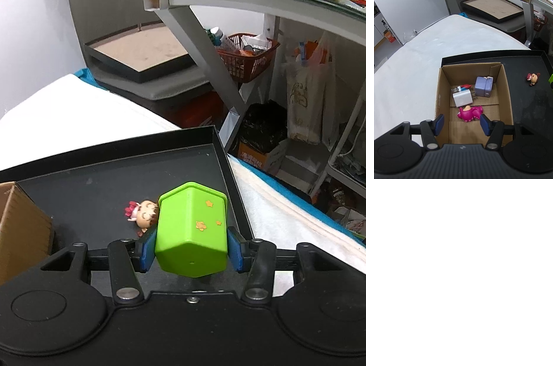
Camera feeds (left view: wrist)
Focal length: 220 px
How wide do my fingers need to spread to hold the green box at 192,232? -> approximately 4.2cm
